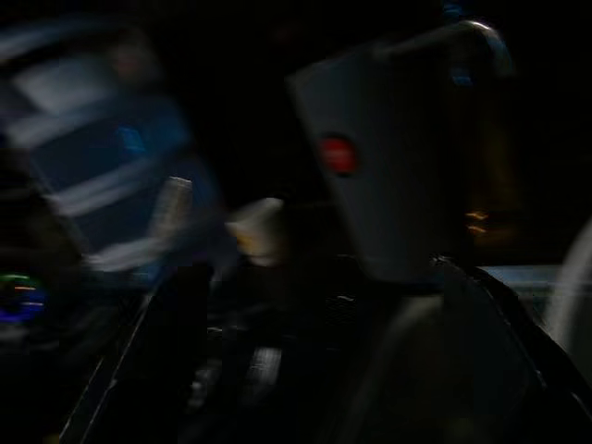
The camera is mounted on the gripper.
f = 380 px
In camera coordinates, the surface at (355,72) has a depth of 12.6 inches.
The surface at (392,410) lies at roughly 12.6 inches from the camera.
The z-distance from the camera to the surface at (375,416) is 12.4 inches.
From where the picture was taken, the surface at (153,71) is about 21.1 inches away.
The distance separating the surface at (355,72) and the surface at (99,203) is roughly 15.1 inches.
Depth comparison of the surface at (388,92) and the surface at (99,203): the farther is the surface at (99,203).
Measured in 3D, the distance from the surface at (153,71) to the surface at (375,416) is 20.5 inches.
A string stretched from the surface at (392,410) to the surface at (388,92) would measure 11.0 inches.
